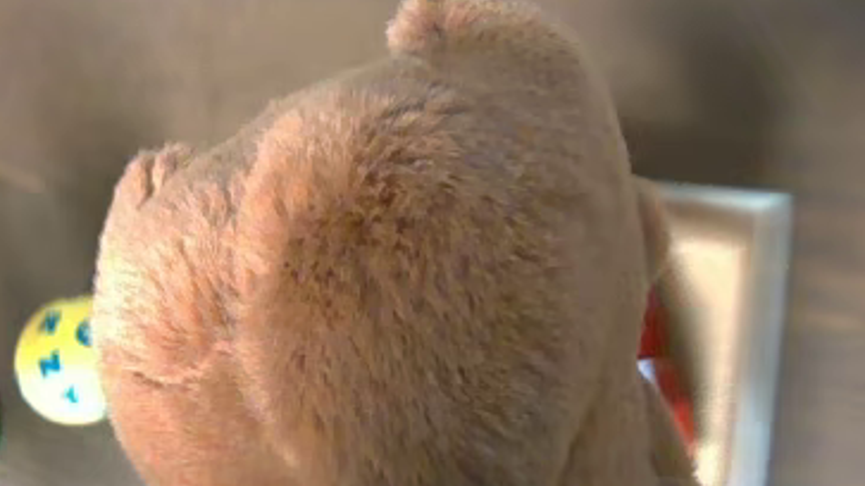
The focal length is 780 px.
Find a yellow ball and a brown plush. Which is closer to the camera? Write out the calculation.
Yellow ball: at (53, 358), depth ≈ 37.2 cm
Brown plush: at (375, 268), depth ≈ 8.1 cm
Comparison: 8.1 < 37.2
Closer: brown plush
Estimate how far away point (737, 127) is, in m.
0.35
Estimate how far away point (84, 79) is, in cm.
48.1
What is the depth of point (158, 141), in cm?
45.4
